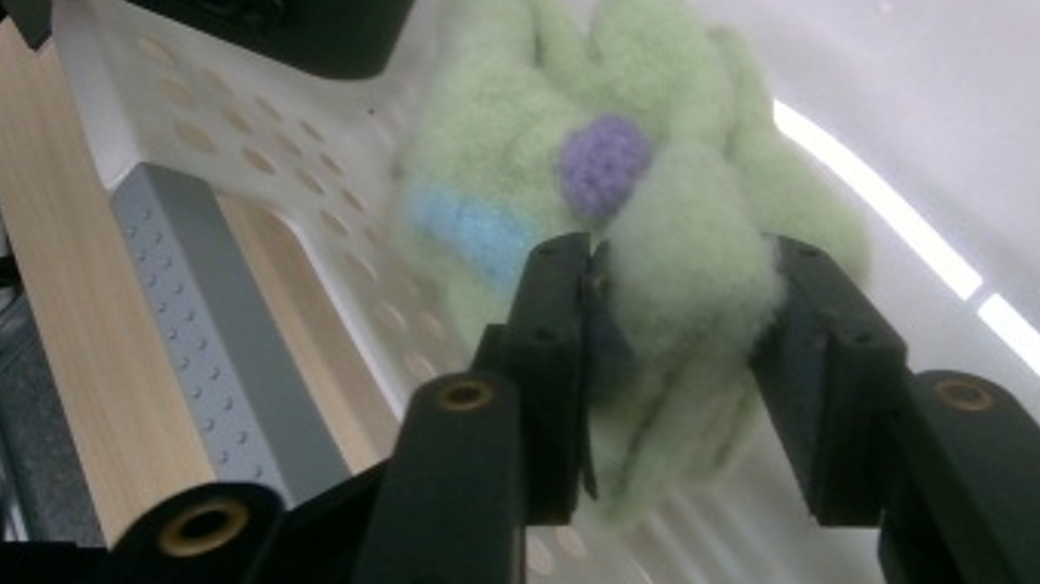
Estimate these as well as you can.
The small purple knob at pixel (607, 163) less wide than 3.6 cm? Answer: yes
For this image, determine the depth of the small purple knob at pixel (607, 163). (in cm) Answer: 9.6 cm
